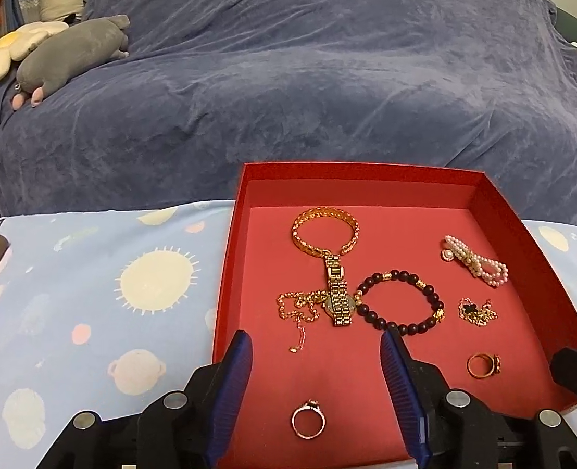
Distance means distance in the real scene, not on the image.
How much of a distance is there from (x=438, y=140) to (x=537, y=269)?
52.8 centimetres

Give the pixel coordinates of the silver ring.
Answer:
(309, 421)

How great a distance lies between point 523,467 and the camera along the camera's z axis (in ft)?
0.155

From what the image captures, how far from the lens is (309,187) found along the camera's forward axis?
0.972 ft

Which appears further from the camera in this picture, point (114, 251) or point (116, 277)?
point (114, 251)

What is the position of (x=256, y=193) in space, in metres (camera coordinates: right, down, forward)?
(-0.030, -0.038, 0.300)

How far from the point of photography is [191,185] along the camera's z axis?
2.417 ft

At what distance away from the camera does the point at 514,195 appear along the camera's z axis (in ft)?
2.242

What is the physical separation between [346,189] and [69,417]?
29.8 centimetres

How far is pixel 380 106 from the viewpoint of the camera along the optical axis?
2.080ft

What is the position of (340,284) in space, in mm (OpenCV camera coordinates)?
(38, 36, 232)

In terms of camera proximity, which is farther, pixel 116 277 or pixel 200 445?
pixel 116 277

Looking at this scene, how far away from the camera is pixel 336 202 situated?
1.003 ft

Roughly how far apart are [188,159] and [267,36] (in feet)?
1.588

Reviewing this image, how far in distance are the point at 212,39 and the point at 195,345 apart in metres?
0.997

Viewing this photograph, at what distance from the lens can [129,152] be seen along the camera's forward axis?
688 mm

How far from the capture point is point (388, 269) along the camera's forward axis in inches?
9.92
